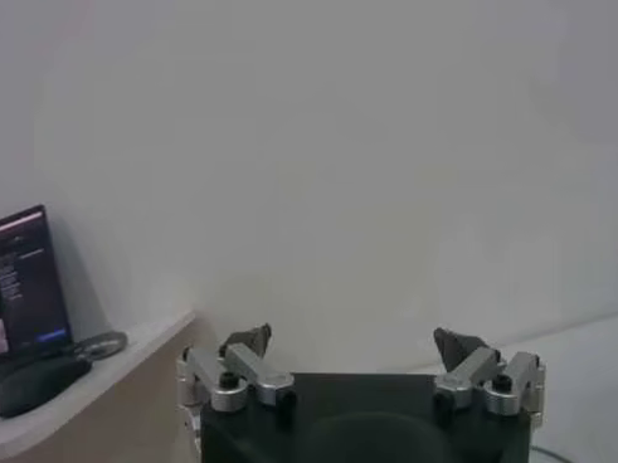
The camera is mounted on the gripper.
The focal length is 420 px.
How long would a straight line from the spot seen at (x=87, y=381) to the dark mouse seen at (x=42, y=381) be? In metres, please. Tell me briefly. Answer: Roughly 0.05 meters in a straight line.
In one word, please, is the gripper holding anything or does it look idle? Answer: Idle
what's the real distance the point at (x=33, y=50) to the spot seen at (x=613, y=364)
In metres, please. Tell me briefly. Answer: ~0.95 meters
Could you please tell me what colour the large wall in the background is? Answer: The wall is white.
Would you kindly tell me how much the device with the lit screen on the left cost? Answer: I'm afraid the photo can't tell me what that device cost.
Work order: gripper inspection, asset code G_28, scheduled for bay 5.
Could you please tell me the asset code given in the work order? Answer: The asset code is G_28.
